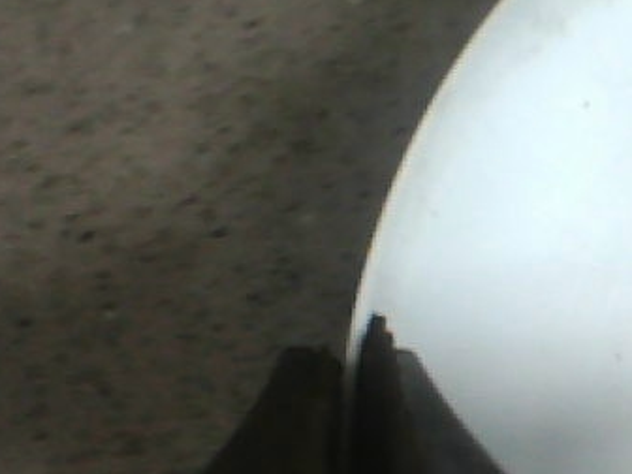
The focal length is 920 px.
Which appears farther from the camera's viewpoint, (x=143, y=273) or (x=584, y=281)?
(x=143, y=273)

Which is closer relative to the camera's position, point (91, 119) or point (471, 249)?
point (471, 249)

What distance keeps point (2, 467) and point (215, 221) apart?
6.0cm

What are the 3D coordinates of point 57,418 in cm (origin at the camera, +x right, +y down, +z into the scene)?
(-4.8, 3.4, 17.7)

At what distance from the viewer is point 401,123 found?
0.197 metres

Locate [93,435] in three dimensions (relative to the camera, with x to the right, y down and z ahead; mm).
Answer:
(-42, 37, 178)

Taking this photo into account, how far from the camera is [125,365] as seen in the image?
0.180m

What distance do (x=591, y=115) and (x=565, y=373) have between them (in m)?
0.043

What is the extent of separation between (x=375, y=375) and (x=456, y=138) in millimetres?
49

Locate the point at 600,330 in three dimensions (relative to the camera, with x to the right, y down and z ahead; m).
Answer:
(0.048, 0.016, 0.153)

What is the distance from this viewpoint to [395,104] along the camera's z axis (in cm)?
19.7

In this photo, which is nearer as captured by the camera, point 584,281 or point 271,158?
point 584,281

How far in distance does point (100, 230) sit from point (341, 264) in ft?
0.160

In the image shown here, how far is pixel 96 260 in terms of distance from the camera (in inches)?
7.08

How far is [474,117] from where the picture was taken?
14.4 cm

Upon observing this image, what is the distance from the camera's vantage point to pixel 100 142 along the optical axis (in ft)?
0.595

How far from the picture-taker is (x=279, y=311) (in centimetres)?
18.8

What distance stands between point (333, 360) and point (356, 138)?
0.292 feet

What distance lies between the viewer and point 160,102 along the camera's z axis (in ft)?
0.606

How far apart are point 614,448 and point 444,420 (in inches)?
2.84

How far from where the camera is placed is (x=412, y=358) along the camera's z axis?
11.4 centimetres
